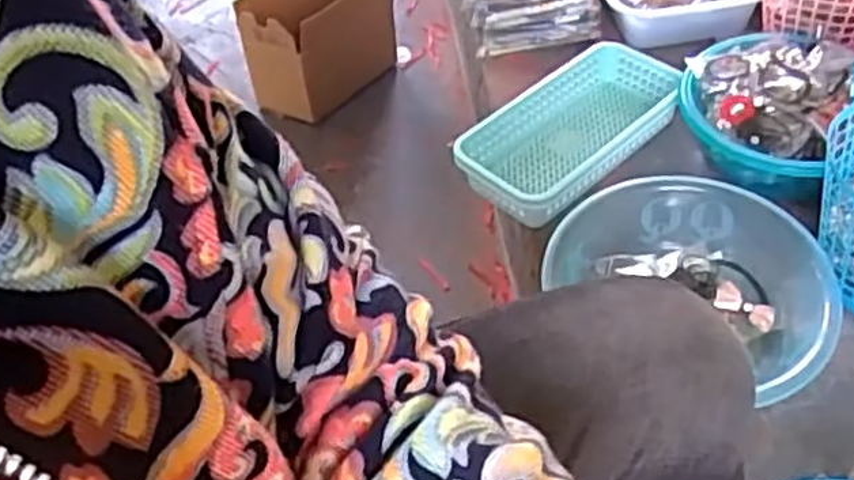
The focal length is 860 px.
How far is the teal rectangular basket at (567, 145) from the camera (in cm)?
93.8
